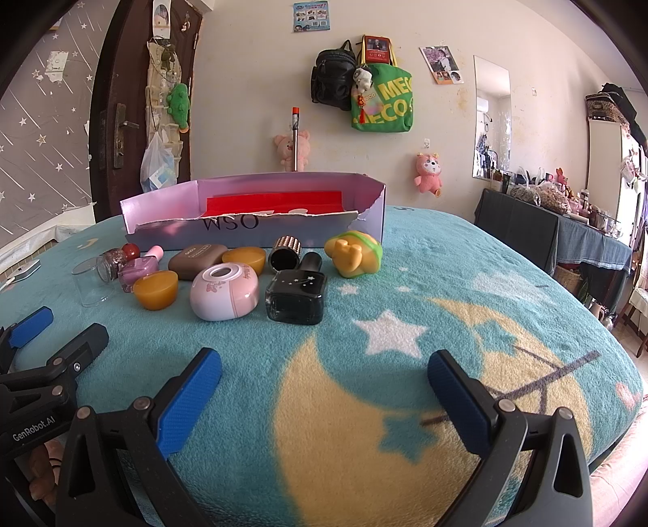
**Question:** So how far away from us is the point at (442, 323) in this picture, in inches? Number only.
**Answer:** 5.5

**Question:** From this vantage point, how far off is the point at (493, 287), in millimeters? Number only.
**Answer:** 182

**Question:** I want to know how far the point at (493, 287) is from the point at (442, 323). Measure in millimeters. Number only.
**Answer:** 88

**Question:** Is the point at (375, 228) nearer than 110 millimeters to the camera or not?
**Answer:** nope

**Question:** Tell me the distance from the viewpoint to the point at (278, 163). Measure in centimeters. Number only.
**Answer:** 125.3

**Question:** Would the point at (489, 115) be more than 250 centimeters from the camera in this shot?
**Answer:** nope

